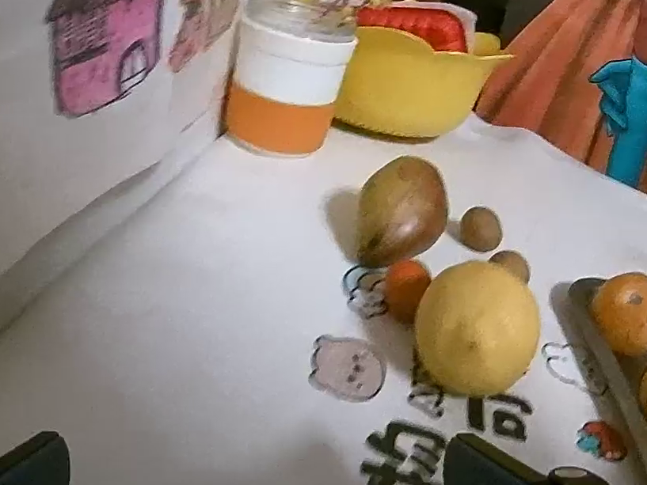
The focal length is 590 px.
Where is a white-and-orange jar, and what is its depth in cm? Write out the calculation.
Pixel: (287, 84)
Opposite edges: (232, 63), (340, 89)
Apparent size = sqrt((340 - 232)**2 + (89 - 63)**2) = 111 px
Physical size ~ 7.9 cm
Depth = focal length * physical size / apparent size = 590 * 7.9 / 111 = 42.0 cm
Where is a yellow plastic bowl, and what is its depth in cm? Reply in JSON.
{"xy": [410, 88], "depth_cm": 43.9}
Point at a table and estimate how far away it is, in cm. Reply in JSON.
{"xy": [173, 317], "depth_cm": 25.4}
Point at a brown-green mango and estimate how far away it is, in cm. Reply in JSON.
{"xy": [402, 210], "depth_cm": 30.2}
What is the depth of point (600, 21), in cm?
69.3
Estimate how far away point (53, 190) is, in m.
0.215
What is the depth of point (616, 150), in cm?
79.3
